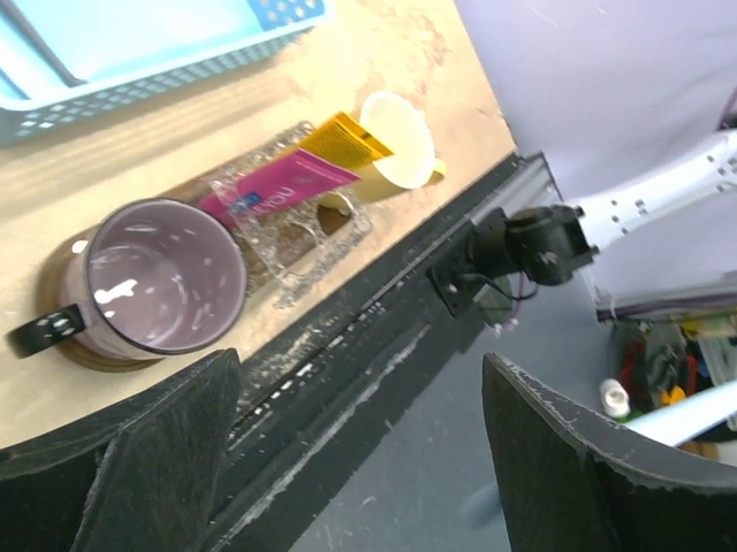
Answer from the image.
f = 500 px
the yellow toothpaste located at column 344, row 138 z-depth:
12.2 inches
the yellow toothpaste located at column 344, row 138 to the pink toothpaste located at column 288, row 184 dist:
1.8 inches
range to the pink toothpaste located at column 288, row 184:
11.7 inches
point column 424, row 159 farther than point column 599, row 423 by:
13.2 inches
point column 374, row 477 range from camera:
18.8 inches
point column 475, row 421 / point column 395, row 234 distance:
9.7 inches
point column 415, row 229 camera distance:
23.5 inches
depth at point column 395, row 234:
22.5 inches
